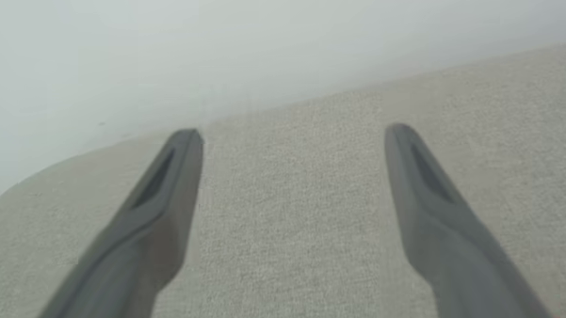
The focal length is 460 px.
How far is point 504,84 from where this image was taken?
37.2cm

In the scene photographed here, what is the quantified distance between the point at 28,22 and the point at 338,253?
1.706 feet

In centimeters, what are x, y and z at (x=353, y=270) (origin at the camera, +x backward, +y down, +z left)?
(-27.1, 6.4, -4.1)

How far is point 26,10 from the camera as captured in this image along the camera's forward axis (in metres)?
0.578

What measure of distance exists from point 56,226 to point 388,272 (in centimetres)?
28.3

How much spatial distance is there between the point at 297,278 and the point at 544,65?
28.4 centimetres

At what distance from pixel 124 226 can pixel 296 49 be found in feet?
1.747

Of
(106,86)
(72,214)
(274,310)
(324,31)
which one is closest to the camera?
(274,310)

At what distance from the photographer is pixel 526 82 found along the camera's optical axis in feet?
1.196

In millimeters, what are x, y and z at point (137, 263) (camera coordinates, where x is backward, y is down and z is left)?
(-82, 17, 24)

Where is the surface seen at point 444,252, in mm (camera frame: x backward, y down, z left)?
(-75, 15, -26)

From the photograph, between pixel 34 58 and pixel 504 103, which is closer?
pixel 504 103

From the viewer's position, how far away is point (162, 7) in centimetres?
56.7

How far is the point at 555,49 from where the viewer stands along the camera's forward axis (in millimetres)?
397

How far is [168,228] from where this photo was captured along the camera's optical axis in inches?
3.50

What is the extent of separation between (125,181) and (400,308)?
0.904 feet

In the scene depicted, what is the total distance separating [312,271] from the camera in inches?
11.03

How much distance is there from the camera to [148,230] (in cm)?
8.5

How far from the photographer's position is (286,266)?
288 millimetres

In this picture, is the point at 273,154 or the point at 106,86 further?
the point at 106,86

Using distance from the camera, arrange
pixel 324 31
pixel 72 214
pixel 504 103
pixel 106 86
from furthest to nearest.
pixel 106 86
pixel 324 31
pixel 72 214
pixel 504 103

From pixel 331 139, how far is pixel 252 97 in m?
0.283

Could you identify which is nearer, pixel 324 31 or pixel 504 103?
pixel 504 103
